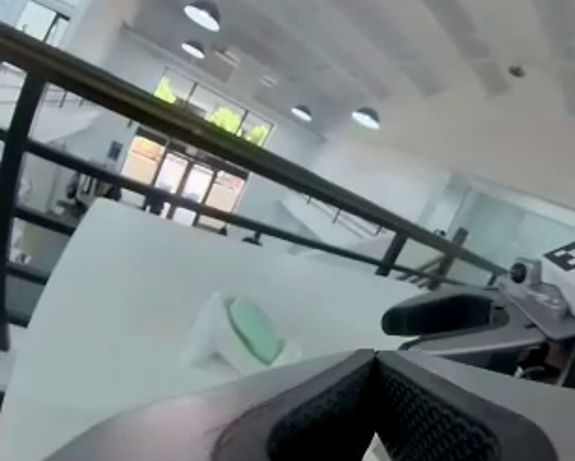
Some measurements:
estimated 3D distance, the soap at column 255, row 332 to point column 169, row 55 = 880 cm
